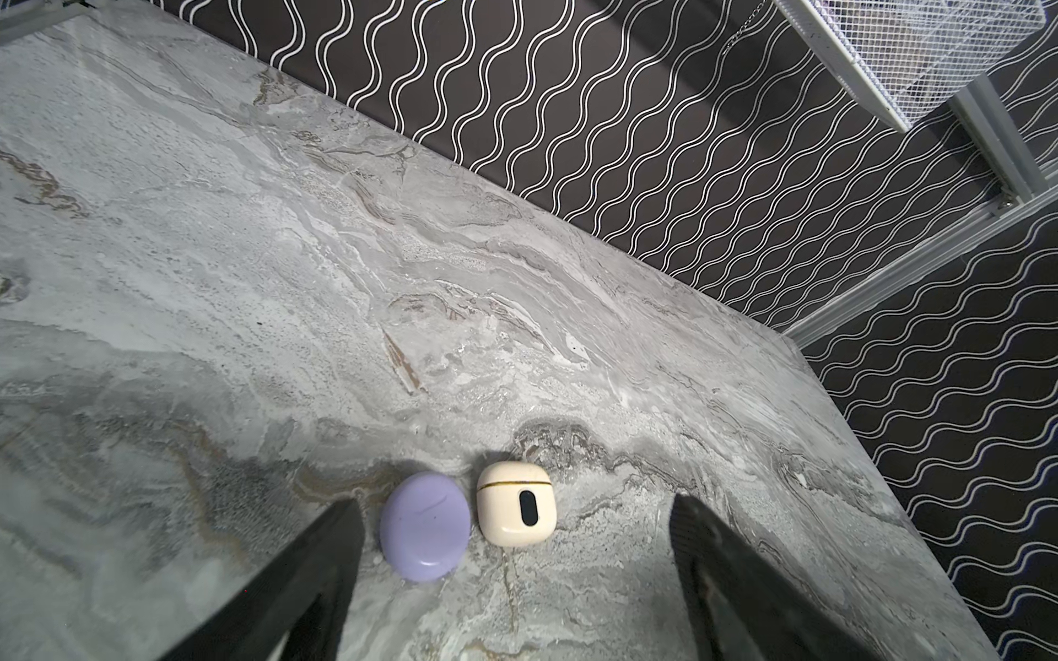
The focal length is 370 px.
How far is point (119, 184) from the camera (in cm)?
23.3
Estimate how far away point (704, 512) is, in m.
0.081
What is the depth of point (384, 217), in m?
0.345
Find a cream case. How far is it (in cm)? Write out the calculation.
Pixel: (516, 492)
Endpoints: (477, 506), (554, 501)
Size in the image = √((554 - 477)² + (506 - 501)²) = 77 px
Physical size ≈ 5.1 cm
Distance from the camera = focal length × physical size / size in the image = 370 × 5.1 / 77 = 24.5 cm
